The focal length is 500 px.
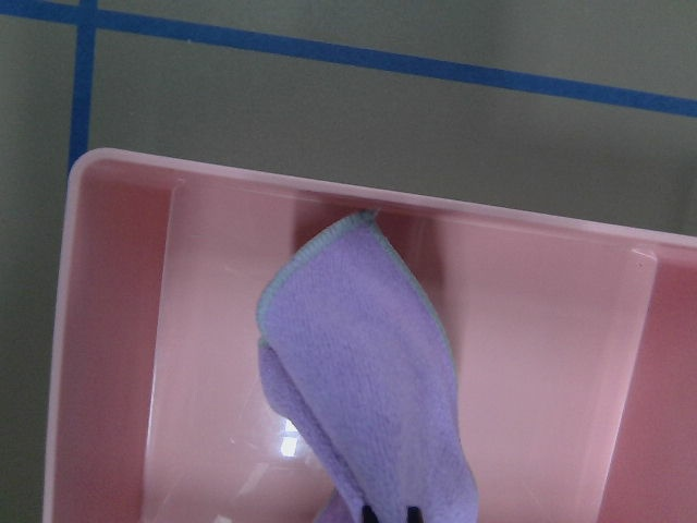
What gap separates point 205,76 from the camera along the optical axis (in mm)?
288

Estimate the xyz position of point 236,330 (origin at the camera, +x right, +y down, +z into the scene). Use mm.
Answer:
(-68, 42, 302)

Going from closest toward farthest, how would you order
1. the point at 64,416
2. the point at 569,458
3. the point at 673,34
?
the point at 64,416 → the point at 673,34 → the point at 569,458

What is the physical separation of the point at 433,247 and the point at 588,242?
0.317 feet

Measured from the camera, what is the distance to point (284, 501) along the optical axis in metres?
0.323

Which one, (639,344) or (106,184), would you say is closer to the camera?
(106,184)

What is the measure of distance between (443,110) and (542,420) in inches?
8.12

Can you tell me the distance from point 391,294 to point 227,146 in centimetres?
13.5

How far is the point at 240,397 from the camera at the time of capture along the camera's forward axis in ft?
1.013

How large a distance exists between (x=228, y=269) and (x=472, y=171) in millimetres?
157

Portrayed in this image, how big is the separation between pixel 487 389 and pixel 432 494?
14.1 centimetres

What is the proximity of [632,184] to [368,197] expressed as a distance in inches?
7.84

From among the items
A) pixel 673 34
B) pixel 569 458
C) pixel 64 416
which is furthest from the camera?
pixel 569 458

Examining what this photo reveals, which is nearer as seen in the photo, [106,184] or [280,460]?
[106,184]

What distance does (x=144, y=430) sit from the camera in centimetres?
30.2

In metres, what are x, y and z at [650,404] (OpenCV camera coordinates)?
(0.186, 0.090, 0.310)

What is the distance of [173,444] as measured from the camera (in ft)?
1.019

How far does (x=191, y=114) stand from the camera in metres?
0.290

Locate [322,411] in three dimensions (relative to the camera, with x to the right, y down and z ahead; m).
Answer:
(-0.011, 0.061, 0.204)

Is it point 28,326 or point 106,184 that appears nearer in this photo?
point 106,184

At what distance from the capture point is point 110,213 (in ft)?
0.722

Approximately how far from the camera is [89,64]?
0.930 feet

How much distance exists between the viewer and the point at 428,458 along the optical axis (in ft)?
0.651
